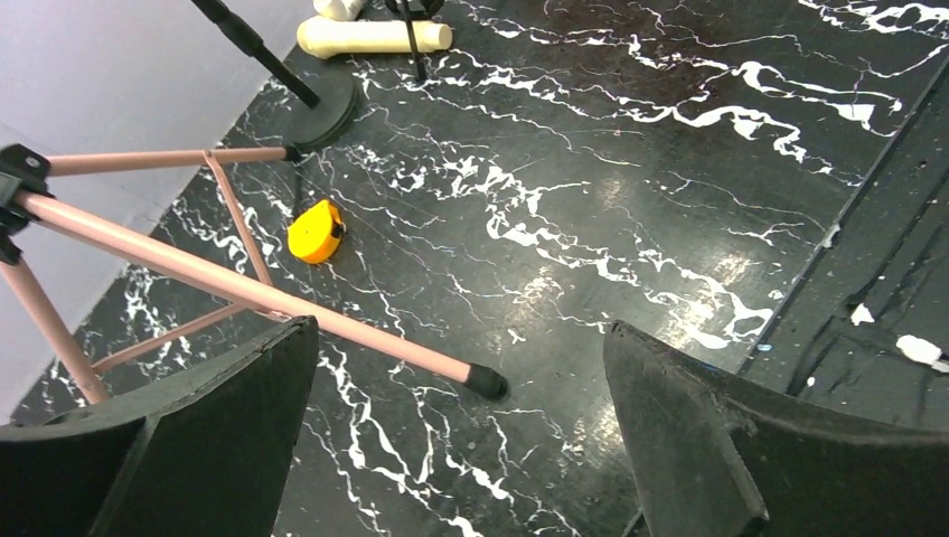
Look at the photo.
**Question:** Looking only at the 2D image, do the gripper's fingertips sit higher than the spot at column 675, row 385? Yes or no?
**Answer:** Yes

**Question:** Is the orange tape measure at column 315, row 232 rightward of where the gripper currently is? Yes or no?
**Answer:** No

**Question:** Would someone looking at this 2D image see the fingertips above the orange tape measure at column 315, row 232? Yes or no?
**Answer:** No

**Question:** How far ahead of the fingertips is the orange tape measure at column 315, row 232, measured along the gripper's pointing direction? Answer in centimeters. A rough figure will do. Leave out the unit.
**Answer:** 26

